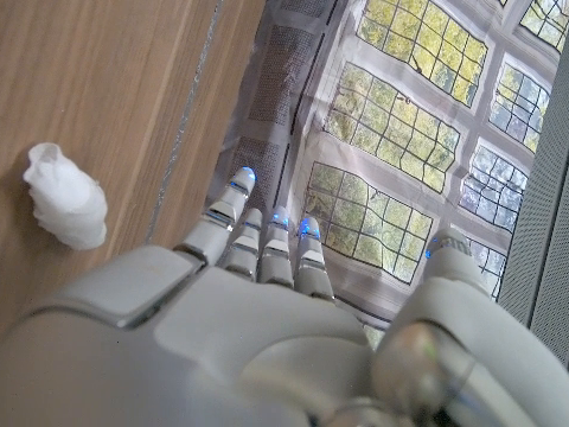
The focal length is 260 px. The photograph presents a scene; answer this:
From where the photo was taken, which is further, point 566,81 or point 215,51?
point 566,81

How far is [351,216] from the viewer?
1.870 ft

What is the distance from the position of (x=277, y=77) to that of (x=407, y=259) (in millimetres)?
499

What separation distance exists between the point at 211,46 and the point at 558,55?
3.145 feet

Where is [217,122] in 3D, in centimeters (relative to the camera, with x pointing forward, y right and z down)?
(53.1, -12.8, -16.2)

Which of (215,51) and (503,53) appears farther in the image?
(503,53)

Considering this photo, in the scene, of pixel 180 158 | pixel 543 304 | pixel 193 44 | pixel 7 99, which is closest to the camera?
pixel 7 99

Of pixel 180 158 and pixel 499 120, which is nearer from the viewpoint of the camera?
pixel 180 158

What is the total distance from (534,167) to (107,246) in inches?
70.44

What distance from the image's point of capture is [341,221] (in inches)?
22.63

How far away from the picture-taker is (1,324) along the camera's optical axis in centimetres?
17.4

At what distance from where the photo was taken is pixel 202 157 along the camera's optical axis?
19.41 inches

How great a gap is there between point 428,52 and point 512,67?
0.27 meters

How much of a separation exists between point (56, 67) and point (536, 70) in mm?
1028

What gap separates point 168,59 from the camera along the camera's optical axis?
0.28m

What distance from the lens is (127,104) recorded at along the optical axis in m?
0.23

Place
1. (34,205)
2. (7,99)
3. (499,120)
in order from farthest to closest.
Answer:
1. (499,120)
2. (34,205)
3. (7,99)

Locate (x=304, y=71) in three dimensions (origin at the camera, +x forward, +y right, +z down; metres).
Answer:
(0.594, 0.046, -0.290)

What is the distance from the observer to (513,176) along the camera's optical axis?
0.69 m

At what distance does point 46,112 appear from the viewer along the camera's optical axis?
0.16m

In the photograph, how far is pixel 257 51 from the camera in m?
0.63

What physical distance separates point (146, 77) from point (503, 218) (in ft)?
2.84

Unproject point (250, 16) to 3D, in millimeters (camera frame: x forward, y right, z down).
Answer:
(543, -64, -361)
